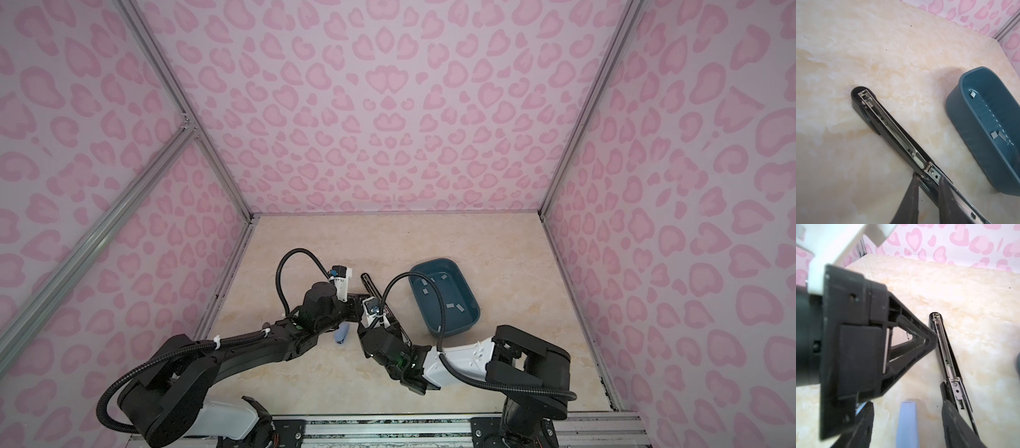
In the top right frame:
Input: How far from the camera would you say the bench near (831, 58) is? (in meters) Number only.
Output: 0.221
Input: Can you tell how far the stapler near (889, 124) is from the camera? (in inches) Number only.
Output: 6.9
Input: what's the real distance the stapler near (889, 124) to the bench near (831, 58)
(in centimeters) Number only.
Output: 14.2
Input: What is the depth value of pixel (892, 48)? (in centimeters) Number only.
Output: 27.8
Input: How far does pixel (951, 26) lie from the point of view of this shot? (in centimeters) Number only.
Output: 43.4
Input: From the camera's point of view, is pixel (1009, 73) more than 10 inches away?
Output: yep
